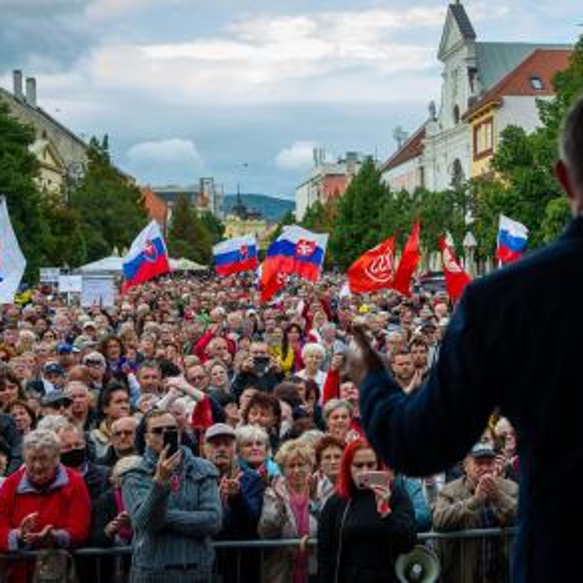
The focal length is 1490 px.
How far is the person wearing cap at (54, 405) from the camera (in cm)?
1093.8
